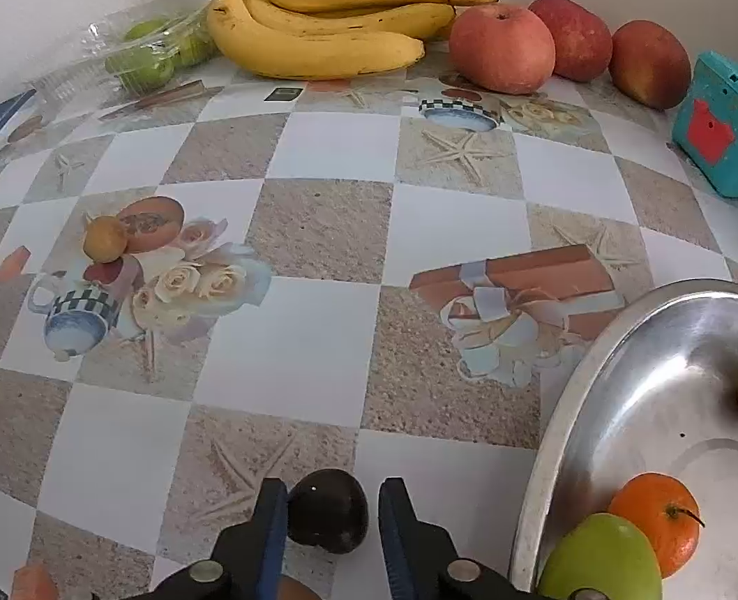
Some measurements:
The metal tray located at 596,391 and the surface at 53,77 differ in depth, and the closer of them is the metal tray located at 596,391.
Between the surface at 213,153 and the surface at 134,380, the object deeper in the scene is the surface at 213,153.
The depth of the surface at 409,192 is 20.6 centimetres.
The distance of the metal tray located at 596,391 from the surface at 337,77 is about 25.1 centimetres.
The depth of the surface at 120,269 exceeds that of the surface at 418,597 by 12.7 centimetres.
